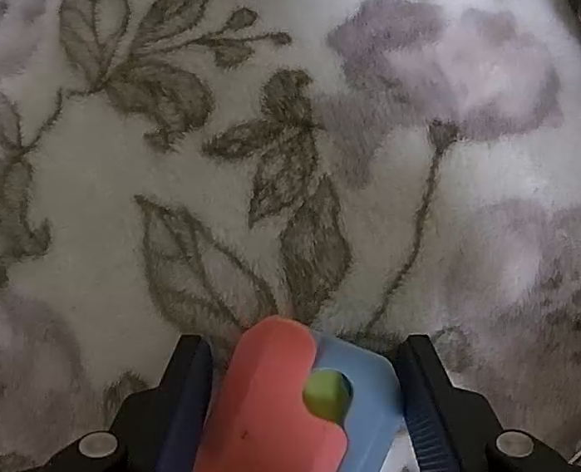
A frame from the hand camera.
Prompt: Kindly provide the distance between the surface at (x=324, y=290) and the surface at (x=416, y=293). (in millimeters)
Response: Around 23 millimeters.

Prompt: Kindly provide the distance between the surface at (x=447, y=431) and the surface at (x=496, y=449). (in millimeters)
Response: Around 10 millimeters.

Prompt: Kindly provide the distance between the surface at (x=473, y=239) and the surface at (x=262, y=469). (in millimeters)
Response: Around 77 millimeters.

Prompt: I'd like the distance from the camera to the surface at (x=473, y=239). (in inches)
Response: The surface at (x=473, y=239) sits about 5.0 inches away.

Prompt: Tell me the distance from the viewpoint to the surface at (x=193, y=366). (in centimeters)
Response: Roughly 10.5 centimeters from the viewpoint.

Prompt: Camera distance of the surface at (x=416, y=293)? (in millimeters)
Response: About 126 millimeters.

